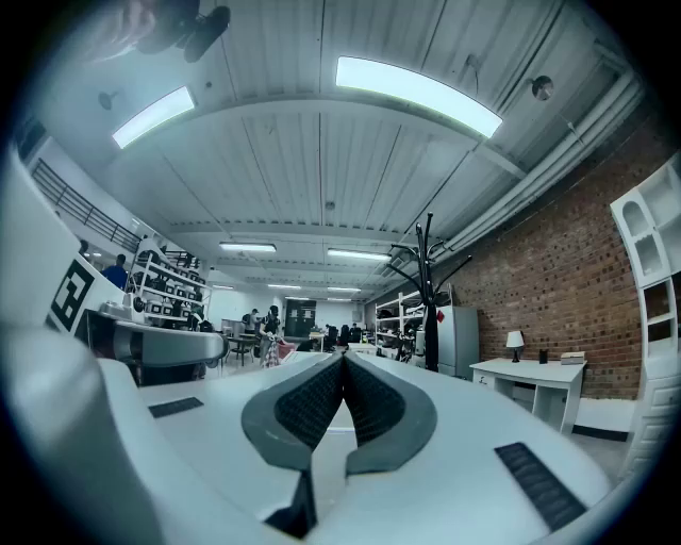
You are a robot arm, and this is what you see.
> Camera distance of the white ribbed ceiling at <318, 148>?
1.39 meters
> Camera distance of the point at <439, 174>?
1.54 meters
> Camera distance of the point at <450, 262>?
2.82 meters
> Camera distance of the point at <318, 311>?
5.78 meters
> Camera distance of the point at <386, 166>?
1.57 meters
> Camera distance of the point at <239, 326>?
5.36 meters
